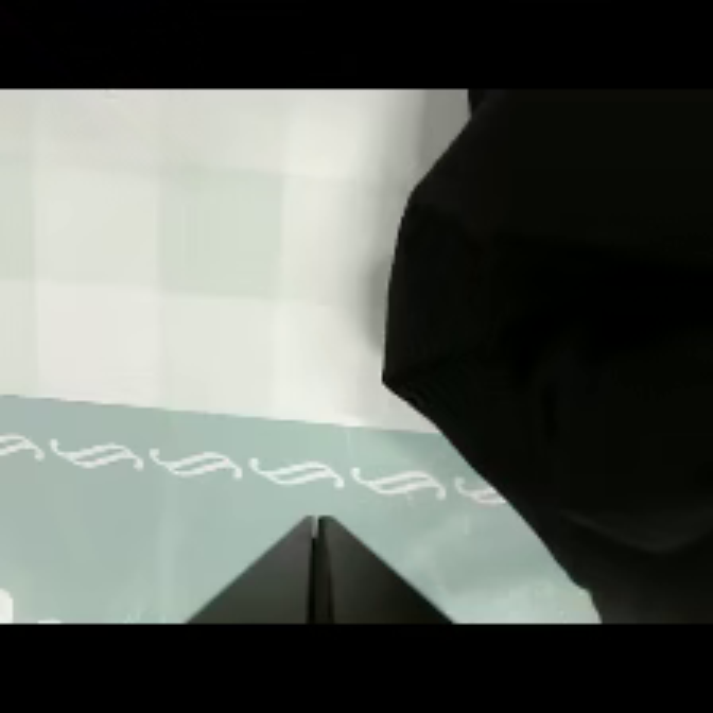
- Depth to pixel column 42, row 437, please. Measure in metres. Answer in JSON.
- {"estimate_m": 0.265}
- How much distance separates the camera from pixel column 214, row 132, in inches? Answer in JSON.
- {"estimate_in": 9.1}
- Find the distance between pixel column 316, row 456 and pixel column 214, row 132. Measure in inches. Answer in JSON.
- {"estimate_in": 4.5}
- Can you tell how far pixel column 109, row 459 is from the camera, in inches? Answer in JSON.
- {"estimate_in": 10.5}
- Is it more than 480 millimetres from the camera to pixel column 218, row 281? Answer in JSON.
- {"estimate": false}
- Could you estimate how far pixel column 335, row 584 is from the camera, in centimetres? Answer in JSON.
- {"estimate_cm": 15.3}
